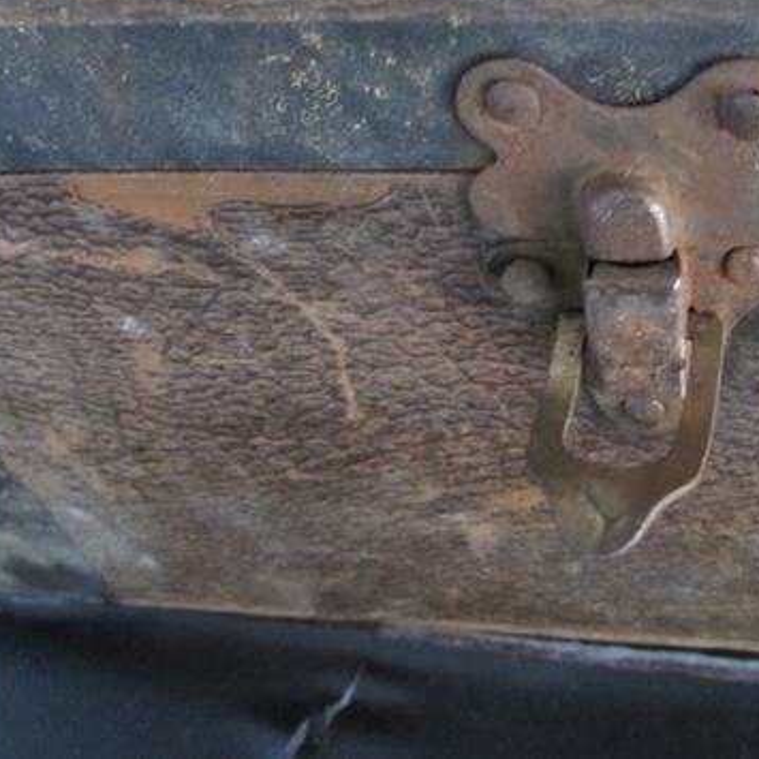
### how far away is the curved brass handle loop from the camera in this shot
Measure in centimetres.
Roughly 31.5 cm from the viewpoint.

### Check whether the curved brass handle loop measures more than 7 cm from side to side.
no

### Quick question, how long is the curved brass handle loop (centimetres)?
Maybe 4.6 cm.

